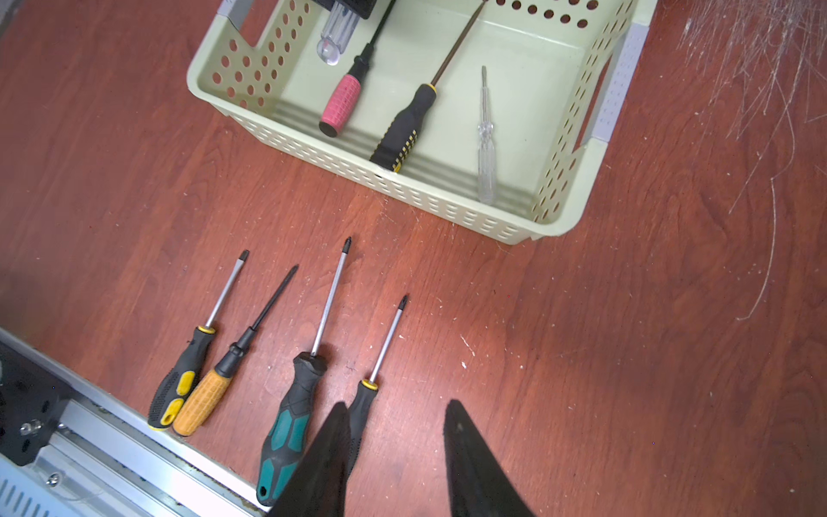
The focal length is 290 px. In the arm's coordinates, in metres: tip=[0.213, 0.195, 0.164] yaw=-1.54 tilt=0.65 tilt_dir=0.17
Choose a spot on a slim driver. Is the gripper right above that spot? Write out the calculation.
Slim driver: pixel (365, 402)
Where the gripper would land: (423, 354)
Offset right in the picture ≈ -0.047 m
Offset up in the picture ≈ -0.034 m
Picture right, in the arm's axes = (cos(yaw), sin(yaw)) = (cos(-1.54), sin(-1.54)) = (0.031, -1.000)
Picture up, in the arm's axes = (-sin(yaw), cos(yaw)) = (1.000, 0.031)
Move = offset right · picture right + offset up · picture up = -0.047 · (0.031, -1.000) + (-0.034) · (1.000, 0.031) = (-0.035, 0.046) m
Goal = tip + move = (0.213, 0.195) + (-0.035, 0.046) = (0.178, 0.241) m
Length of the move = √((-0.035)² + 0.046²) = 0.058 m
Lined up (within 0.02 m)? 0.058 ≥ 0.02, so no
